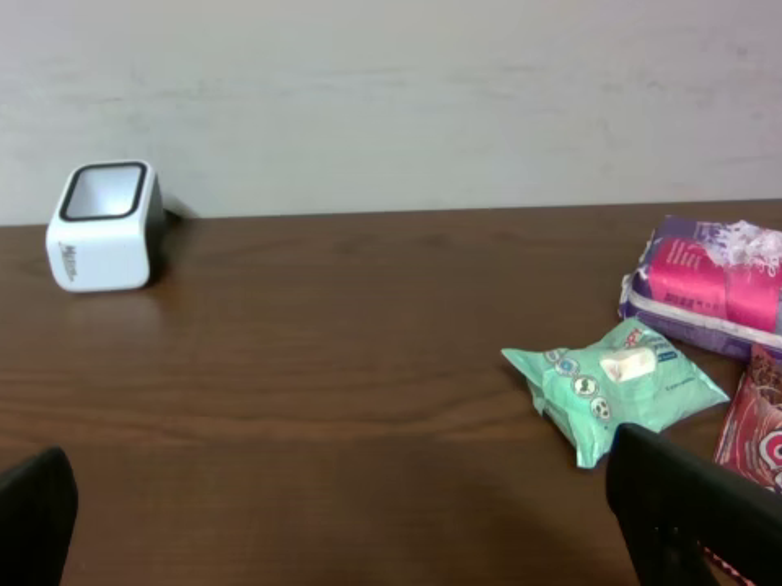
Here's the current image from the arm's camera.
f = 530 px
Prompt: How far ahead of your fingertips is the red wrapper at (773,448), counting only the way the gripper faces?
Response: roughly 150 millimeters

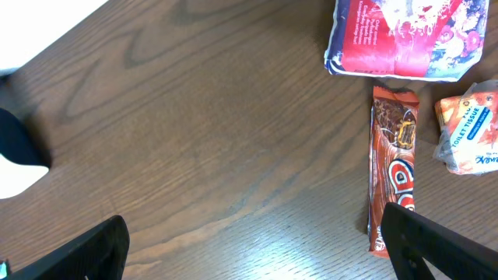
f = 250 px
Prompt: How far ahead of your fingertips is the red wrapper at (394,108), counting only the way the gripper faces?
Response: roughly 184 millimeters

